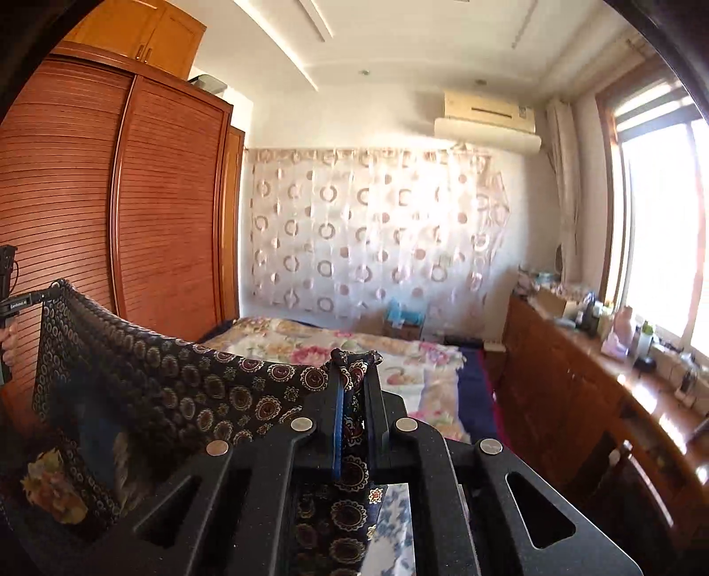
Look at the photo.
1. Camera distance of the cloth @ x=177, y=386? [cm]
15
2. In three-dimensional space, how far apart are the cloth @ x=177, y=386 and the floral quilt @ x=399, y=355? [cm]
134
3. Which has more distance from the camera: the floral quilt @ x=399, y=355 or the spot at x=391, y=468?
floral quilt @ x=399, y=355
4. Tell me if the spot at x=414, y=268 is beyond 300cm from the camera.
Nope
